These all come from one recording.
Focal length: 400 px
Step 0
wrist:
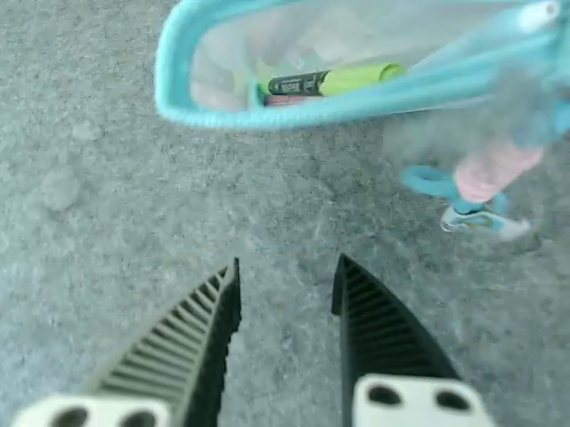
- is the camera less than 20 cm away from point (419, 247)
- No
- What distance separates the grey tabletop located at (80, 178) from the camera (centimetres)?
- 29.8 cm
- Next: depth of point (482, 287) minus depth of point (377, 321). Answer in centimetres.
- 13.4 cm
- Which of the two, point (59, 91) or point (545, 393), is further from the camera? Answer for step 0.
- Point (59, 91)
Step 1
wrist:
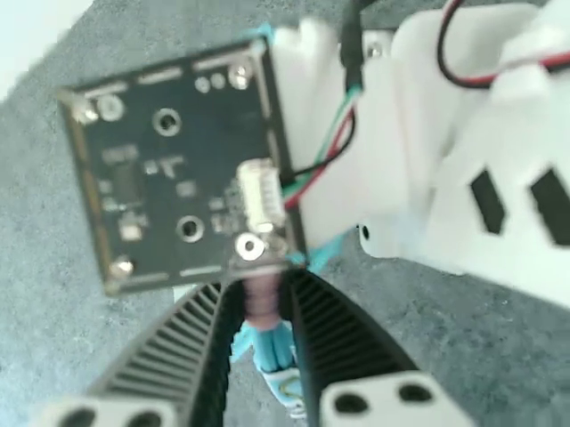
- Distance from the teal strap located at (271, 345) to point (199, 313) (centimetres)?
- 3.7 cm
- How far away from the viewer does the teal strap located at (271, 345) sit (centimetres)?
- 13.0 cm
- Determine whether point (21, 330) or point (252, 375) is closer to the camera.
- Point (252, 375)
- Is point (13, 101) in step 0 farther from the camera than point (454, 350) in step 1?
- Yes
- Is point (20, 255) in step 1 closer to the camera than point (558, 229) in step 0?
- No
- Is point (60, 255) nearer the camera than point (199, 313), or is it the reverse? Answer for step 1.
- Point (199, 313)
